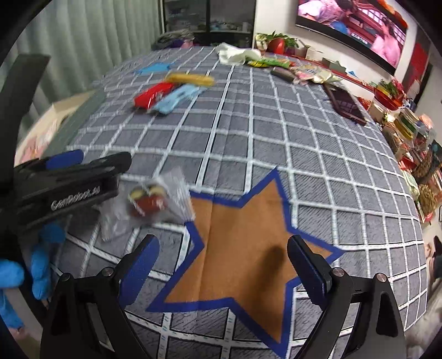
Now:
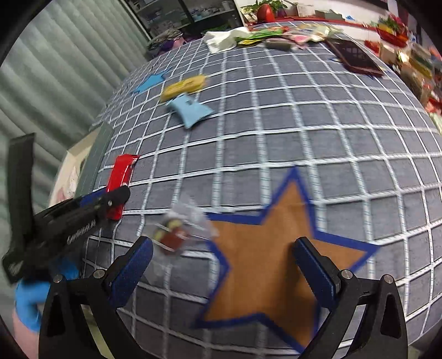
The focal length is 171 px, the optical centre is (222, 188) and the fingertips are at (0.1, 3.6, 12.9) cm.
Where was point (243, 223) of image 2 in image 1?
[223, 205]
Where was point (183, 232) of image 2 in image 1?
[162, 201]
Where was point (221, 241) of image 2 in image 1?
[198, 218]
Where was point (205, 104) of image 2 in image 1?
[205, 101]
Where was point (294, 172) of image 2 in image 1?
[275, 173]
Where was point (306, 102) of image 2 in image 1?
[294, 124]
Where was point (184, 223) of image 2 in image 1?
[166, 193]
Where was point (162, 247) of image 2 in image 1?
[135, 210]
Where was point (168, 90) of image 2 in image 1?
[172, 80]
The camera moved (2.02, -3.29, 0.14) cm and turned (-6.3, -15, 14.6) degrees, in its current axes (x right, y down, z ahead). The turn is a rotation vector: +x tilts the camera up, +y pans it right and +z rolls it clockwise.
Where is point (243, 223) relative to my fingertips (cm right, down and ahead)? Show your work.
In image 1: (223, 205)
Lens distortion: small
Without the rotation = (223, 205) rotated by (6.3, 15, -14.6) degrees = (270, 180)
Disparity in y = 180 − 223 = -43 px
Pixels from centre = 180 − 188 = -8 px
Depth = (focal length × move down − pixels from centre × move ahead) ÷ disparity = (171 × (-3.29) − (-8) × 0.14) ÷ (-43) = (-562.59 − (-1.12)) ÷ (-43) = -561.47 ÷ (-43) = 13.1 cm
Right of the camera = (x − centre x) × depth ÷ focal length = (243 − 222) × 13.1 ÷ 171 = 1.6 cm
Down from the camera = (y − centre y) × depth ÷ focal length = (223 − 188) × 13.1 ÷ 171 = 2.7 cm
From the fingertips = (right, down, depth) − fingertips = (1.6, 2.7, 13.1) − (0.1, 3.6, 12.9) = (1.5, -0.9, 0.2) cm
Between the fingers? yes
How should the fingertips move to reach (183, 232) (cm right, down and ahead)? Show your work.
In image 1: (162, 201)
Lens distortion: small
Without the rotation = (162, 201) rotated by (6.3, 15, -14.6) degrees = (211, 190)
Disparity in y = 190 − 232 = -42 px
Pixels from centre = 190 − 188 = 2 px
Depth = (focal length × move down − pixels from centre × move ahead) ÷ disparity = (171 × (-3.29) − 2 × 0.14) ÷ (-42) = (-562.59 − 0.28) ÷ (-42) = -562.87 ÷ (-42) = 13.4 cm
Right of the camera ≈ -3.2 cm
Down from the camera ≈ 3.6 cm
From the fingertips = (right, down, depth) − fingertips = (-3.2, 3.6, 13.4) − (0.1, 3.6, 12.9) = (-3.3, 0.0, 0.5) cm
Between the fingers? maybe
